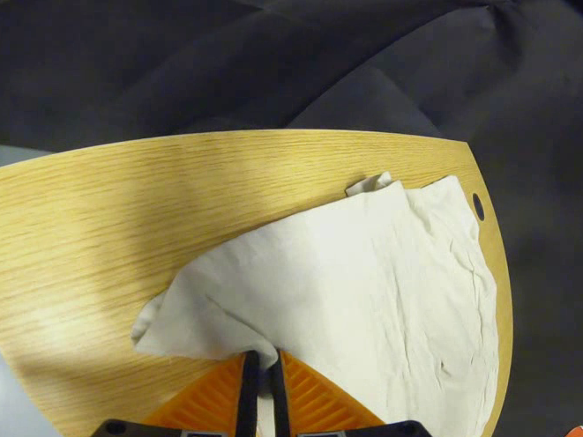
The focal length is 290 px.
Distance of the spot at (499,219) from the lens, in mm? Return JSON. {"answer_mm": 583}
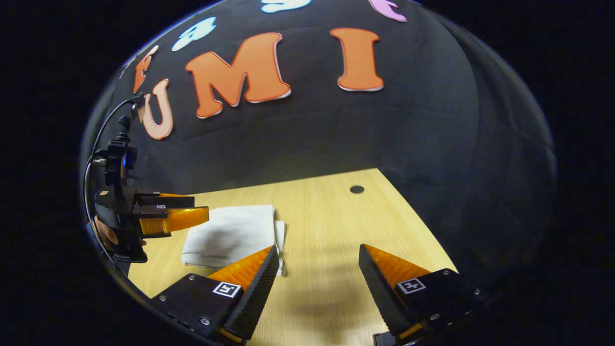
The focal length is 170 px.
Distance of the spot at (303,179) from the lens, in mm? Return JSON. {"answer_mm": 711}
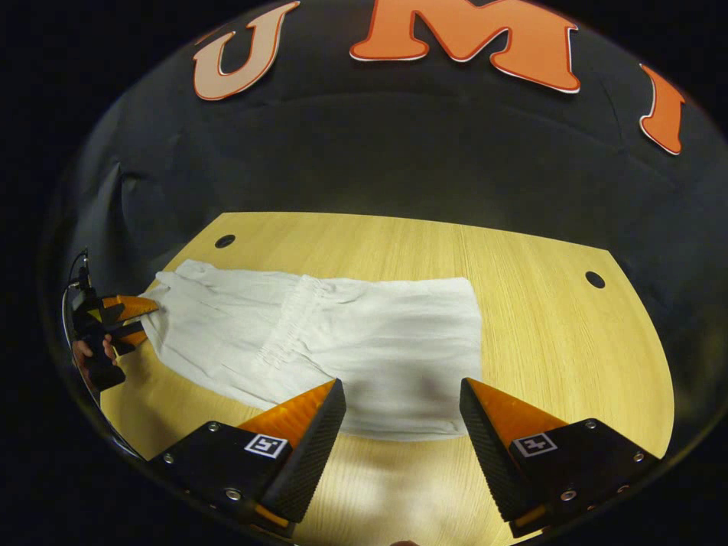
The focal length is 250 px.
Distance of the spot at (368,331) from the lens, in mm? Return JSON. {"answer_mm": 301}
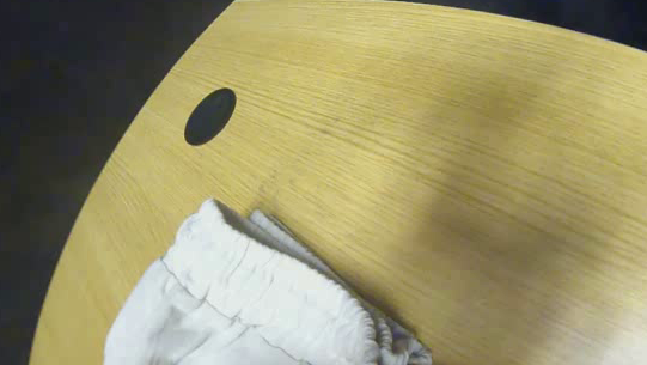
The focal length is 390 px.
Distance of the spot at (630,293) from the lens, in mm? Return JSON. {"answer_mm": 100}
